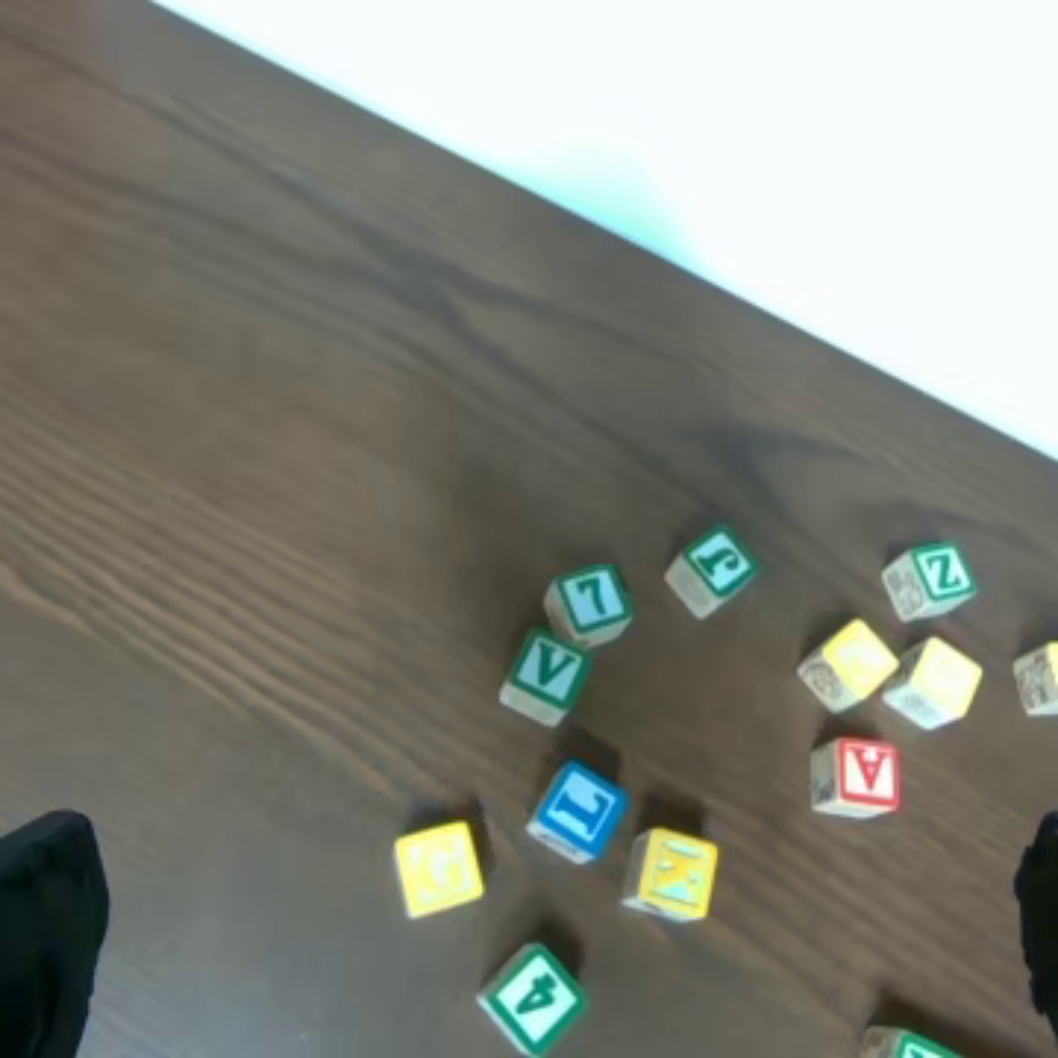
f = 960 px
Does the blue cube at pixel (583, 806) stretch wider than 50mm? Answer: no
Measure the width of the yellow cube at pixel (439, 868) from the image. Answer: 30mm
